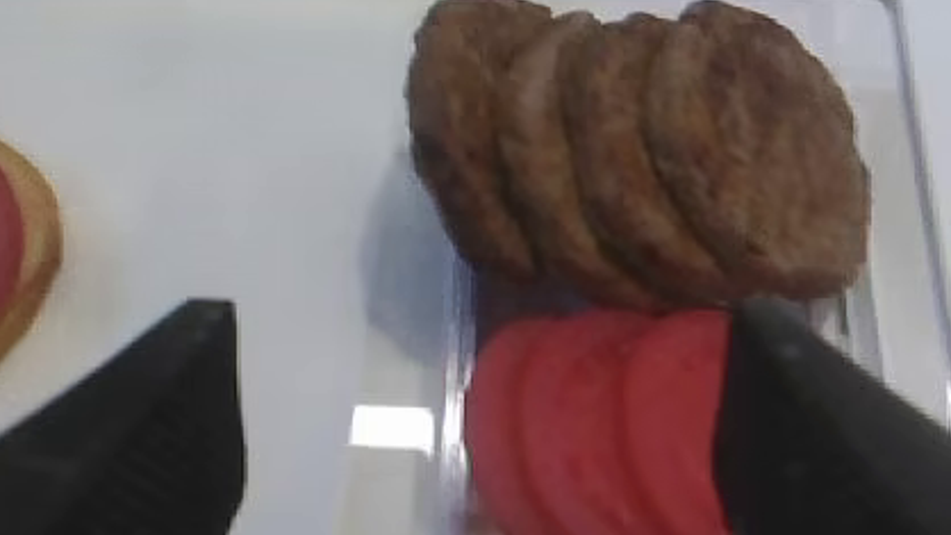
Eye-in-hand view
Query: Distance, please: fingertips to the red slices at pixel (x=601, y=442).
Result: 177 mm
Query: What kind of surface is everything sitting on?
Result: Everything is on a plain, whitish surface.
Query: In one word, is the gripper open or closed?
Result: Open
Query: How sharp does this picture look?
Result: Rather blurry and low-resolution
Query: Tell me the sideways offset of the meat patties at pixel (x=658, y=149) relative to the end effector.
Result: right 51 mm
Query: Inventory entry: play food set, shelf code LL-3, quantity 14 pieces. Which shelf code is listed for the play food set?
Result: The shelf code listed is LL-3.
